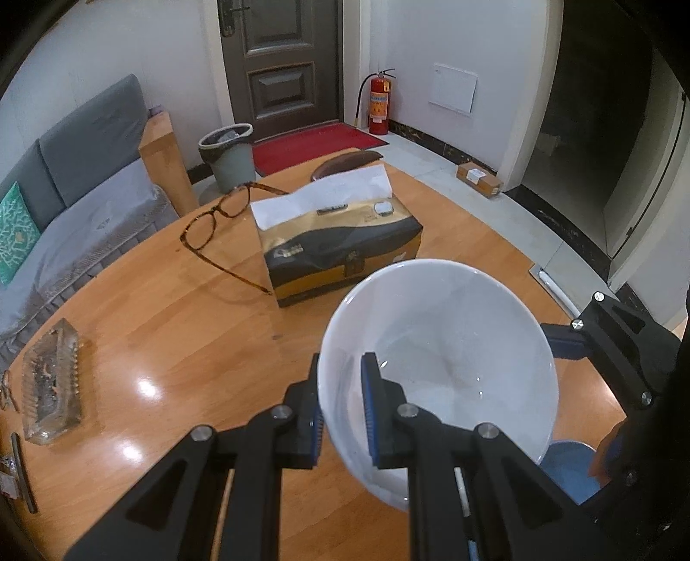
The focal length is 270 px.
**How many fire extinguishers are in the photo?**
There is one fire extinguisher.

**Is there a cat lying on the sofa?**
No, there is no cat on the sofa.

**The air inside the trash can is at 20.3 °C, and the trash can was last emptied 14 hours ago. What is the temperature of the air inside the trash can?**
The air inside the trash can is at 20.3 °C.

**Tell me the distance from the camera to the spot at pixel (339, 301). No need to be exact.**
approx. 268 mm

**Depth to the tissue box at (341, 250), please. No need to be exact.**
approx. 231 mm

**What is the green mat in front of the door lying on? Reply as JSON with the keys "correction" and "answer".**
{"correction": "The mat in front of the door is red, not green.", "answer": "the tiled floor"}

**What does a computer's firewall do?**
It filters network traffic.

